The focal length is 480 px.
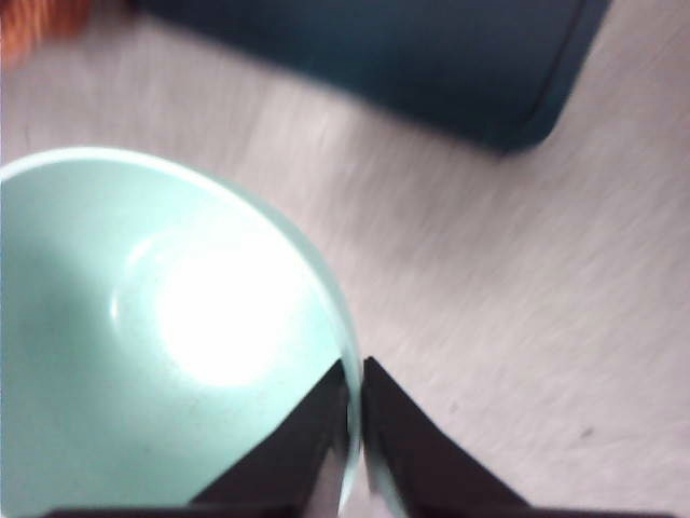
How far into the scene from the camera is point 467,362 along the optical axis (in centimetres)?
28.4

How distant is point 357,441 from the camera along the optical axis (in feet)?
0.362

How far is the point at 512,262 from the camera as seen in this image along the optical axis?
0.902ft

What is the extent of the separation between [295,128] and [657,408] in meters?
0.257

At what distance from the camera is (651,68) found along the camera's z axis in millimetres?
256

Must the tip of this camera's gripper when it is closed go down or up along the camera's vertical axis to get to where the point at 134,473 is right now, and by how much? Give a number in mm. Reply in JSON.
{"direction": "down", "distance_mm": 38}

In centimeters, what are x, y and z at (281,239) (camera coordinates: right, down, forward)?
(-1.6, -0.4, 10.6)

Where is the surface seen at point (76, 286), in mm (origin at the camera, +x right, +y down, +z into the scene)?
(-86, 9, 152)

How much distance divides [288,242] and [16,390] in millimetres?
100

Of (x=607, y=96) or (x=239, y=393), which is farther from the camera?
(x=607, y=96)

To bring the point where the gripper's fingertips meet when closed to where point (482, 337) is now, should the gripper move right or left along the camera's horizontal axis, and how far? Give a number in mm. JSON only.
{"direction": "right", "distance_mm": 73}

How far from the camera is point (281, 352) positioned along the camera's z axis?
0.530 ft

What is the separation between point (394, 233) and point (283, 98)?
0.340 ft

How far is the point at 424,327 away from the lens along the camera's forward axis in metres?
0.286

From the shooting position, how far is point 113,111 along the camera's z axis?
30.7 centimetres

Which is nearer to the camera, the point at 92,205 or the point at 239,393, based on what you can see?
the point at 92,205

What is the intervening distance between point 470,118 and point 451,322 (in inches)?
4.56

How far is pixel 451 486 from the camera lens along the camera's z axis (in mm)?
70

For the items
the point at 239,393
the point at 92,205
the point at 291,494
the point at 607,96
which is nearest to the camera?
the point at 291,494

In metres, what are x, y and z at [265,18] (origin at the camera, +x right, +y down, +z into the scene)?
(-0.051, -0.139, 0.285)

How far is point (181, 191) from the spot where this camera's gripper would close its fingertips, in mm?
71

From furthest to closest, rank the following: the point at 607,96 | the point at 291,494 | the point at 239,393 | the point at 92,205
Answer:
the point at 607,96 > the point at 239,393 > the point at 92,205 > the point at 291,494

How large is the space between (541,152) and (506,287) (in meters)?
0.077

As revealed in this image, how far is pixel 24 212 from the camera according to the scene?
12.3 centimetres

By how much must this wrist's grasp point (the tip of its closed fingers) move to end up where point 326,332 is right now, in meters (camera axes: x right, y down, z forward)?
(-0.009, -0.007, 0.025)

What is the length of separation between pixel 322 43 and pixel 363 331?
17.0cm
